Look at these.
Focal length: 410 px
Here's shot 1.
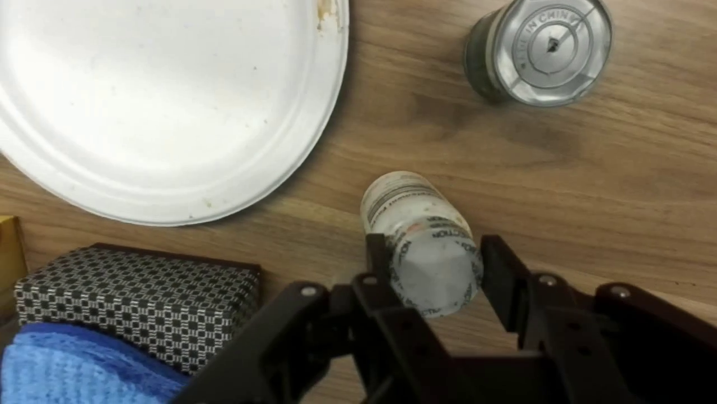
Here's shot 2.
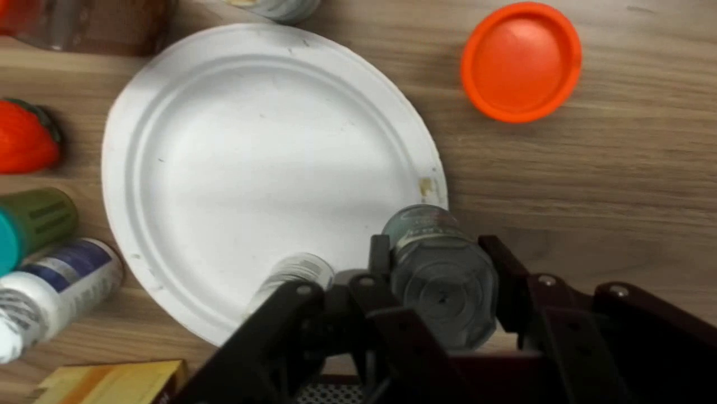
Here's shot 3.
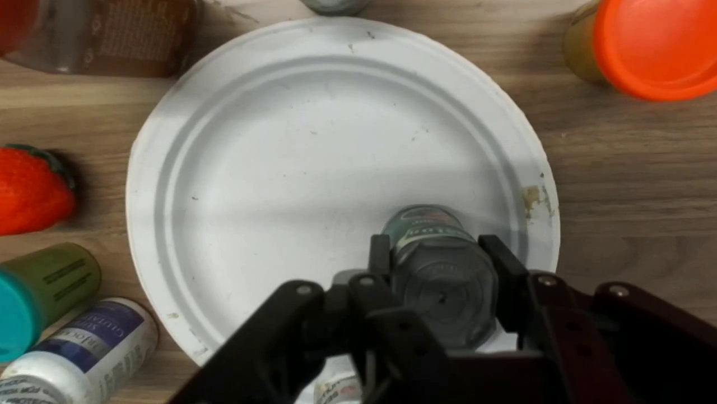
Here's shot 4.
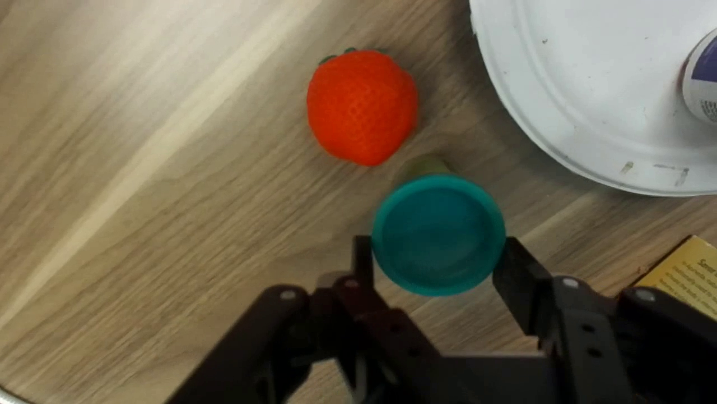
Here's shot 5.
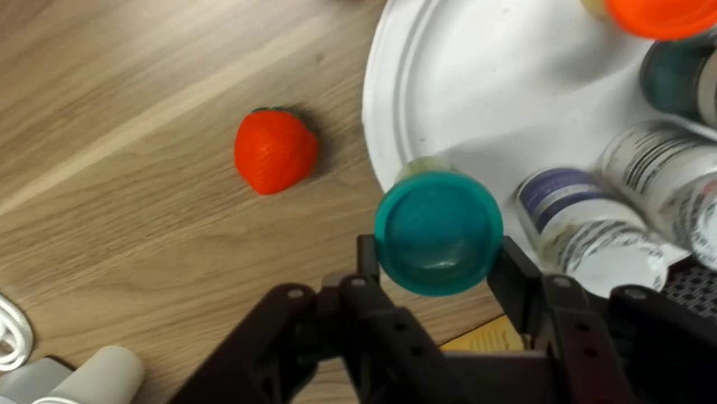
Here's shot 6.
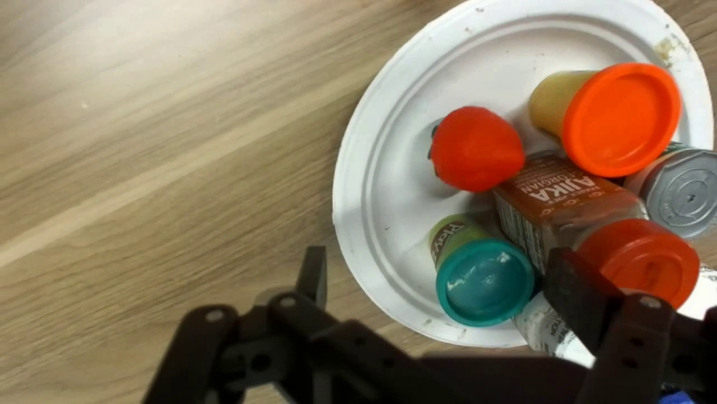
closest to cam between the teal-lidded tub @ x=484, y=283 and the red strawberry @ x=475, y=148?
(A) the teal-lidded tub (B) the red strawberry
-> B
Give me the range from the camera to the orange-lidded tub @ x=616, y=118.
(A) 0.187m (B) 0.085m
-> A
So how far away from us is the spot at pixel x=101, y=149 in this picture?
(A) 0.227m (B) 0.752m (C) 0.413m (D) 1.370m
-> A
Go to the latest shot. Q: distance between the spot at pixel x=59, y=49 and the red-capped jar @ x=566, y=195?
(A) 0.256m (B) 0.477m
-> A
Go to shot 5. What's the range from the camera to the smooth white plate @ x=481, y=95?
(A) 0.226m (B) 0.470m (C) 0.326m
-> A
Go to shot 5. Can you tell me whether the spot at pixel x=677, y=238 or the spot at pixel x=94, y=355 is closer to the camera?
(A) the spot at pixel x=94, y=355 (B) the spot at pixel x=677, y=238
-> B
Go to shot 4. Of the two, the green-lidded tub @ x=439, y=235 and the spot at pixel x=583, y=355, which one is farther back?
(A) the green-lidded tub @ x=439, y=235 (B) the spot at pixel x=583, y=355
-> A
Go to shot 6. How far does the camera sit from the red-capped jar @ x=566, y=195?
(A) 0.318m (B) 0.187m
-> B
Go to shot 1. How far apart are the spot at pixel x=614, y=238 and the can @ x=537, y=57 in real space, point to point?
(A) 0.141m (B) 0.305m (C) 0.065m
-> A
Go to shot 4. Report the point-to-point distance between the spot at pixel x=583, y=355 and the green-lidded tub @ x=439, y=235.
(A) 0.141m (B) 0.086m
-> B
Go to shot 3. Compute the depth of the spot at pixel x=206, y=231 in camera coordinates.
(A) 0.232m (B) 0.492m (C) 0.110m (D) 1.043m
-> A
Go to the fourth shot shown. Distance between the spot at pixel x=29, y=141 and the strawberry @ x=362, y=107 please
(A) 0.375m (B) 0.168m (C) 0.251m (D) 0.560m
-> B
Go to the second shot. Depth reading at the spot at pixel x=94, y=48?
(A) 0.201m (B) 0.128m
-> A
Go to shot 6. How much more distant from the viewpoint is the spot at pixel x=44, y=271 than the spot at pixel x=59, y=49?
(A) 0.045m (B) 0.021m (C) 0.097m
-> A
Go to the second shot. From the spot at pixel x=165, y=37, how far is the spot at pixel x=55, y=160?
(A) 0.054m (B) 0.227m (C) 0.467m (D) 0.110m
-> D
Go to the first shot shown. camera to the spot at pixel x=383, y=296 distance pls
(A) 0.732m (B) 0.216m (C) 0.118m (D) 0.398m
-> C
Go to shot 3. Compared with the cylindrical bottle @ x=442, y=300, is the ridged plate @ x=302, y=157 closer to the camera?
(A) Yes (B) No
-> B
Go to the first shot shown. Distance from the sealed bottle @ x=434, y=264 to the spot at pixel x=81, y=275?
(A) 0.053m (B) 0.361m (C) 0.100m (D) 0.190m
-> D
